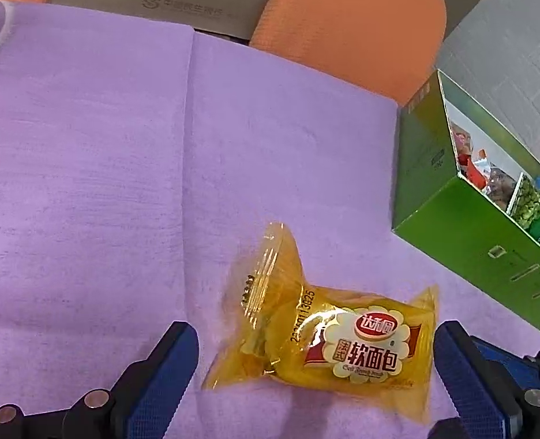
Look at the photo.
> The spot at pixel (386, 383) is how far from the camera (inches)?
Approx. 5.1 in
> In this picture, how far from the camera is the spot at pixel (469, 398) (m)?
Approx. 0.074 m
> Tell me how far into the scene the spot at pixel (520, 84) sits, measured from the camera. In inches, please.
Approx. 26.4 in
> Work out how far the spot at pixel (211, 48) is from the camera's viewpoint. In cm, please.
Approx. 28.3 cm
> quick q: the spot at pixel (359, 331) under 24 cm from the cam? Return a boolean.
True
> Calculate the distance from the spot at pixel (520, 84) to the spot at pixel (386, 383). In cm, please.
Approx. 88.0 cm
